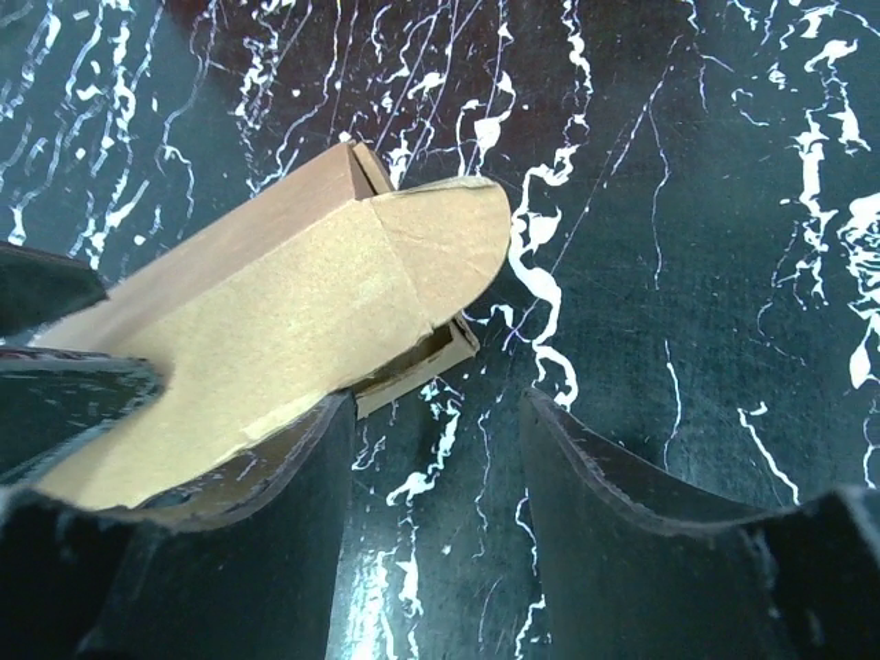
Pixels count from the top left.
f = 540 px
From the fingertips, the distance to the cardboard at 285,305 comes to 5 cm.
